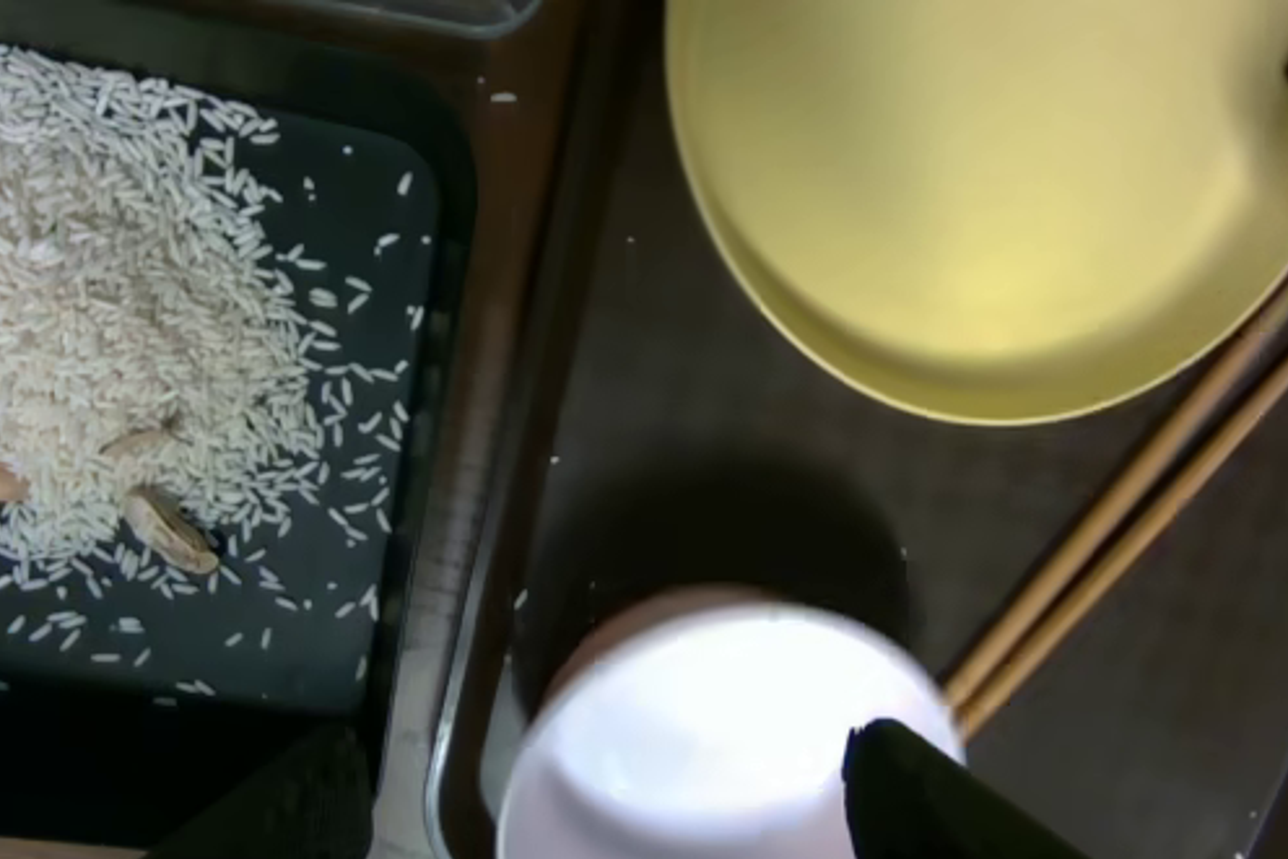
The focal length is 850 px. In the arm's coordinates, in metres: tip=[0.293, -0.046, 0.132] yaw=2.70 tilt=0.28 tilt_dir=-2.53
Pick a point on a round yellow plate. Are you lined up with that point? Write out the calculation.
Round yellow plate: at (1019, 182)
Spot straight below the gripper: (526, 487)
Error right in the picture ≈ 0.133 m
Error up in the picture ≈ 0.082 m
Picture right, in the arm's axes = (cos(yaw), sin(yaw)) = (cos(2.70), sin(2.70)) = (-0.904, 0.427)
Picture up, in the arm's axes = (-sin(yaw), cos(yaw)) = (-0.427, -0.904)
Move = error right × picture right + error up × picture up = 0.133 × (-0.904, 0.427) + 0.082 × (-0.427, -0.904) = (-0.155, -0.017) m
New position = tip + move = (0.293, -0.046) + (-0.155, -0.017) = (0.138, -0.063) m
Distance to move = √((-0.155)² + (-0.017)²) = 0.156 m
Lined up (within 0.02 m)? 0.156 ≥ 0.02, so no
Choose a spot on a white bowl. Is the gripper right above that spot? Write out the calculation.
White bowl: at (673, 831)
Spot straight below the gripper: (526, 487)
Error right in the picture ≈ 0.042 m
Error up in the picture ≈ -0.106 m
Picture right, in the arm's axes = (cos(yaw), sin(yaw)) = (cos(2.70), sin(2.70)) = (-0.904, 0.427)
Picture up, in the arm's axes = (-sin(yaw), cos(yaw)) = (-0.427, -0.904)
Move = error right × picture right + error up × picture up = 0.042 × (-0.904, 0.427) + (-0.106) × (-0.427, -0.904) = (0.007, 0.114) m
New position = tip + move = (0.293, -0.046) + (0.007, 0.114) = (0.300, 0.068) m
Distance to move = √(0.007² + 0.114²) = 0.114 m
Lined up (within 0.02 m)? 0.114 ≥ 0.02, so no
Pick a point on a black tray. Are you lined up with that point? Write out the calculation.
Black tray: at (55, 761)
Spot straight below the gripper: (526, 487)
Error right in the picture ≈ -0.122 m
Error up in the picture ≈ -0.067 m
Picture right, in the arm's axes = (cos(yaw), sin(yaw)) = (cos(2.70), sin(2.70)) = (-0.904, 0.427)
Picture up, in the arm's axes = (-sin(yaw), cos(yaw)) = (-0.427, -0.904)
Move = error right × picture right + error up × picture up = -0.122 × (-0.904, 0.427) + (-0.067) × (-0.427, -0.904) = (0.139, 0.008) m
New position = tip + move = (0.293, -0.046) + (0.139, 0.008) = (0.432, -0.038) m
Distance to move = √(0.139² + 0.008²) = 0.139 m
Lined up (within 0.02 m)? 0.139 ≥ 0.02, so no
